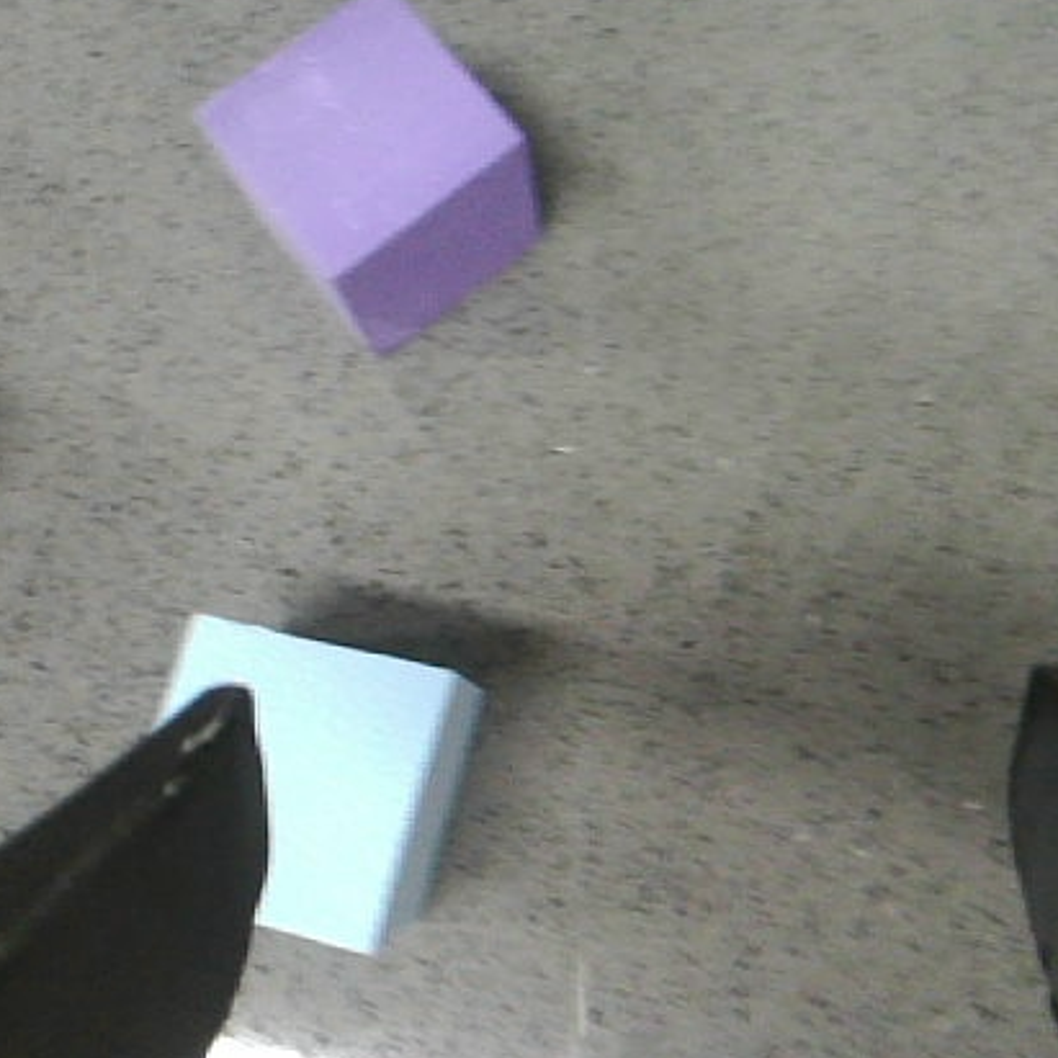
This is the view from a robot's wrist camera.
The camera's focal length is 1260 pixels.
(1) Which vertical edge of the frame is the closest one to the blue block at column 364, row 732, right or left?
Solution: left
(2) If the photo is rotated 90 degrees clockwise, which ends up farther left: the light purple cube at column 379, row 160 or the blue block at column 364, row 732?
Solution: the blue block
